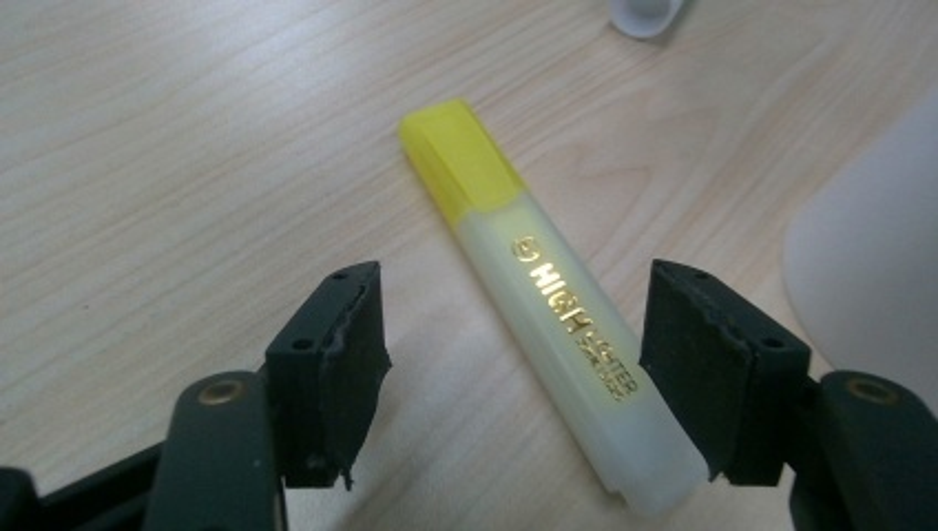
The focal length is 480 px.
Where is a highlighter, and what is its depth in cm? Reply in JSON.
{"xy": [574, 337], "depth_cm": 11.4}
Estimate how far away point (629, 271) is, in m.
0.14
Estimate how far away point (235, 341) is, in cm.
12.5
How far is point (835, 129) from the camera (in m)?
0.17
